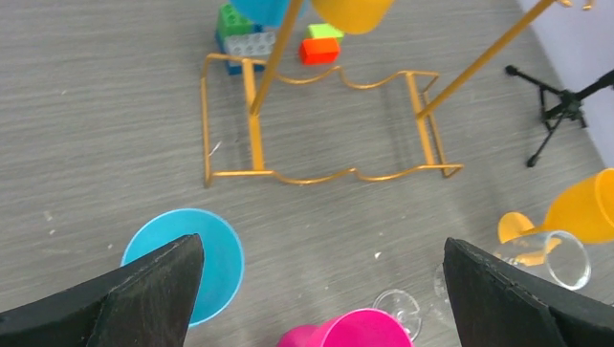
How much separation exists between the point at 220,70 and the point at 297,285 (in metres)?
0.296

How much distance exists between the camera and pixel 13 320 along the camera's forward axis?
0.243 feet

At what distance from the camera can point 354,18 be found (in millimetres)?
391

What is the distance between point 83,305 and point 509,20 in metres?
0.898

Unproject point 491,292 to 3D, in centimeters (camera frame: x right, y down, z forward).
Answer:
(4.7, 3.0, 10.2)

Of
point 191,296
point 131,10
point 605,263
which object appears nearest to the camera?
point 191,296

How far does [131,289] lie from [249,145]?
436 millimetres

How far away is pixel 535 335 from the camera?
0.261ft

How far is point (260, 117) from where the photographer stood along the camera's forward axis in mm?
547

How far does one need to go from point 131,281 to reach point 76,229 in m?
0.388

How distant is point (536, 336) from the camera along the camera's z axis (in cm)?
8.0

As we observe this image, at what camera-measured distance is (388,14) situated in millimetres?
696

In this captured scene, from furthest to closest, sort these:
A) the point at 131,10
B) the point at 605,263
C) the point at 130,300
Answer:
1. the point at 605,263
2. the point at 131,10
3. the point at 130,300

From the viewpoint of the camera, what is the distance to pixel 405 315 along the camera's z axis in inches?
19.65

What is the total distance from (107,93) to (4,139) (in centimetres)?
11.4

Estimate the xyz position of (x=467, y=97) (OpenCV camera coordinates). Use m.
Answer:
(0.267, -0.125, 0.678)

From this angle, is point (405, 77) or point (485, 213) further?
point (405, 77)

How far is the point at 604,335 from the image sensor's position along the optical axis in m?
0.059

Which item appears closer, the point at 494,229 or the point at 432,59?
the point at 494,229

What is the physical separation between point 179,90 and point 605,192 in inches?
21.48

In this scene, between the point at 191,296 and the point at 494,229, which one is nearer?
the point at 191,296

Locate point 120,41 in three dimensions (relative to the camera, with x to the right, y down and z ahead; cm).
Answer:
(-22.9, -16.3, 53.0)

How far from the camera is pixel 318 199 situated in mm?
527
